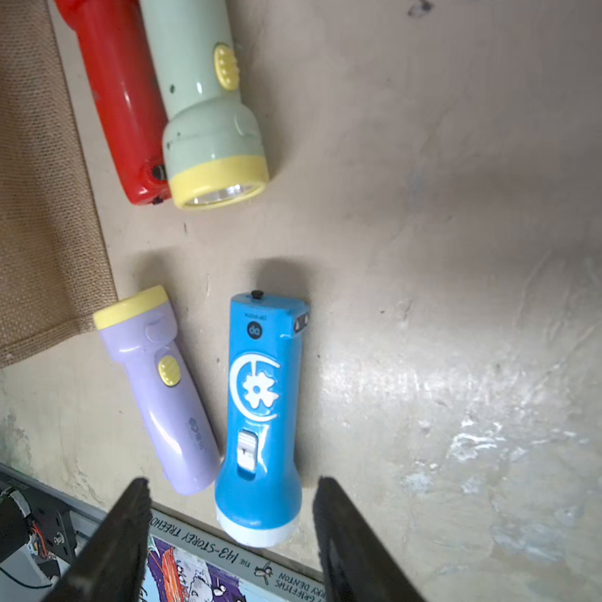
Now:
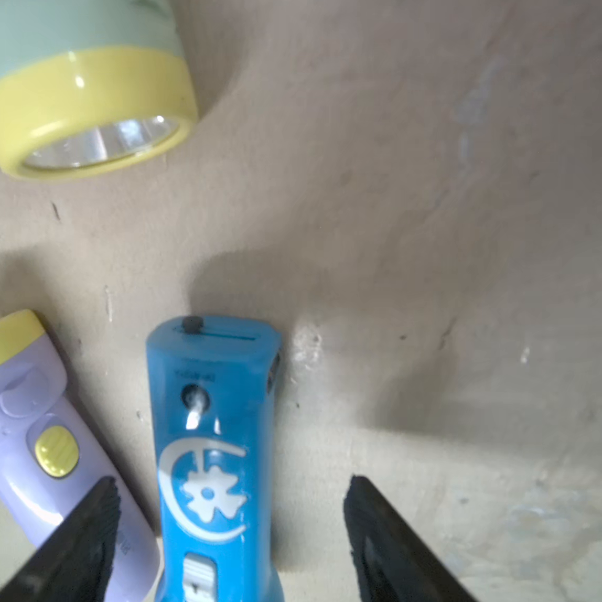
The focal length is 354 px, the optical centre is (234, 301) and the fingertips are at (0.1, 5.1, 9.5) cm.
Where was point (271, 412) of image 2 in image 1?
[299, 353]
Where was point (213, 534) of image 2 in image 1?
[258, 417]
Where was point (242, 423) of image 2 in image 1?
[280, 347]
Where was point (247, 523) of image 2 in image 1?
[278, 413]
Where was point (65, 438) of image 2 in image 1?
[174, 363]
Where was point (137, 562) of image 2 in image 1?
[206, 456]
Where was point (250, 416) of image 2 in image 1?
[284, 343]
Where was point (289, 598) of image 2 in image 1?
[304, 495]
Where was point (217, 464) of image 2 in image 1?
[263, 371]
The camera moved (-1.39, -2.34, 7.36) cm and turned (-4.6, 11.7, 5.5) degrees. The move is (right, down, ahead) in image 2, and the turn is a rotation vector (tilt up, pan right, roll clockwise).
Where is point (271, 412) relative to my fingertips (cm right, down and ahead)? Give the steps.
Same point in image 1: (299, 353)
Lens distortion: small
Corrected for the turn = (299, 353) rotated by (4.6, -11.7, -5.5) degrees = (229, 321)
Shift in y = 321 - 412 = -91 px
Pixels from centre = 321 - 301 = 20 px
Depth = (focal length × move down - pixels from centre × move ahead) / shift = (354 × (-2.34) - 20 × 7.36) / (-91) = (-828.36 - 147.2) / (-91) = -975.56 / (-91) = 10.7 cm
Right of the camera ≈ 1.1 cm
Down from the camera ≈ 3.1 cm
From the fingertips = (right, down, depth) - fingertips = (1.1, 3.1, 10.7) - (0.1, 5.1, 9.5) = (1.0, -2.0, 1.2) cm
Between the fingers? no
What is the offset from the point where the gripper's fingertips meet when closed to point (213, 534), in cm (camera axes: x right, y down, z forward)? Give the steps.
Same point in image 1: (258, 417)
Lens distortion: small
Corrected for the turn = (258, 417) rotated by (4.6, -11.7, -5.5) degrees = (195, 387)
Shift in y = 387 - 534 = -147 px
Pixels from centre = 387 - 301 = 86 px
Depth = (focal length × move down - pixels from centre × move ahead) / shift = (354 × (-2.34) - 86 × 7.36) / (-147) = (-828.36 - 632.96) / (-147) = -1461.32 / (-147) = 9.9 cm
Right of the camera ≈ -0.6 cm
Down from the camera ≈ 6.1 cm
From the fingertips = (right, down, depth) - fingertips = (-0.6, 6.1, 9.9) - (0.1, 5.1, 9.5) = (-0.7, 1.0, 0.4) cm
Between the fingers? maybe
